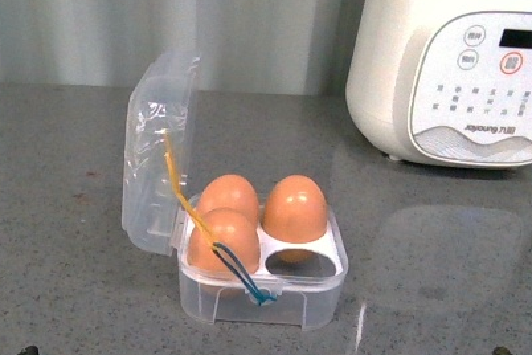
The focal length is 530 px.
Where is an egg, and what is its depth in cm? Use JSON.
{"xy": [229, 191], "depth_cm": 32.9}
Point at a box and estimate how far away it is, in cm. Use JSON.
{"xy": [306, 288], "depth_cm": 29.1}
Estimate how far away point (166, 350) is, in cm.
29.0
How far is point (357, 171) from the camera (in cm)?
51.0
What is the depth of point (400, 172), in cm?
51.0
